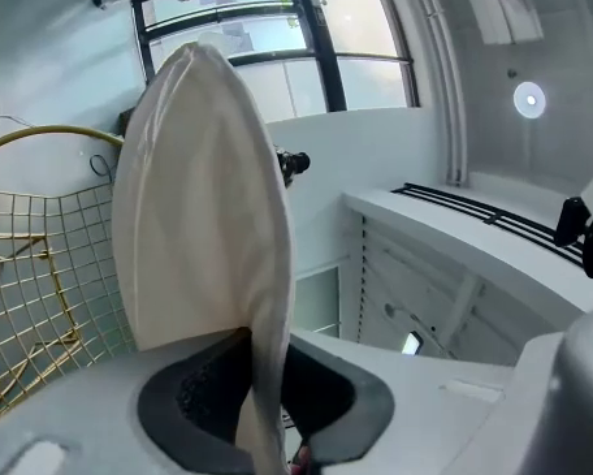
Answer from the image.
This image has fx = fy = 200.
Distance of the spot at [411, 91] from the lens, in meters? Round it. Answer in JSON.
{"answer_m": 2.84}
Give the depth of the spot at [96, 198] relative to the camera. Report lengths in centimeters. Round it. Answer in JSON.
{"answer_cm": 71}
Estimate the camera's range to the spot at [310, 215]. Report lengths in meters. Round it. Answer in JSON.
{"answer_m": 2.77}
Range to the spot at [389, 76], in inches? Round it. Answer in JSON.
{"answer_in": 106}
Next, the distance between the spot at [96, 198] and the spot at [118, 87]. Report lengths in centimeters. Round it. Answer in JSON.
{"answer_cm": 97}
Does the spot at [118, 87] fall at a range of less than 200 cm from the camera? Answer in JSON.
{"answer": true}
